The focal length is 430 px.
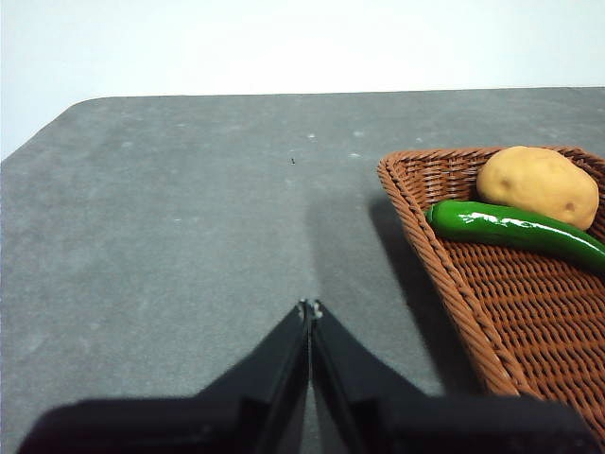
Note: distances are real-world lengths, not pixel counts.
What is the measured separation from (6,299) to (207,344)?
0.510 ft

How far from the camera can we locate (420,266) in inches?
13.32

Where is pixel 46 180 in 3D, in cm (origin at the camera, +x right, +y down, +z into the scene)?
(-27.8, -5.0, 45.7)

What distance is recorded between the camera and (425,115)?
25.13 inches

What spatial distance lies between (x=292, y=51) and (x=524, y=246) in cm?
51.1

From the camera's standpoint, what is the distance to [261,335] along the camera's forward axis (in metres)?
0.279

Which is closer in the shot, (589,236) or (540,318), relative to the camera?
(540,318)

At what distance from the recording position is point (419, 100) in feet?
2.300

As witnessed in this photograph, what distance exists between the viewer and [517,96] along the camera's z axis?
71.8 centimetres

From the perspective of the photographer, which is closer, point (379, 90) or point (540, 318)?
point (540, 318)

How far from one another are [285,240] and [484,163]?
18.6cm

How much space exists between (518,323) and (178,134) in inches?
18.35

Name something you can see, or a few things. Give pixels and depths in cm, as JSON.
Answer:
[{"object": "wicker basket", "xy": [444, 274], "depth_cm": 23.6}, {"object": "green vegetable", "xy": [515, 230], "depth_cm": 32.1}, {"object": "potato", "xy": [538, 184], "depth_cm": 32.2}]

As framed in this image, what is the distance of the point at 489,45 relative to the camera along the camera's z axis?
0.720 meters

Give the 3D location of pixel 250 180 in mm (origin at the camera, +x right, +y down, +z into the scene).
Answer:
(-63, -51, 462)

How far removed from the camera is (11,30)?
2.083ft

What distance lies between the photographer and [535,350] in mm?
251

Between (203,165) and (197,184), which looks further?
(203,165)
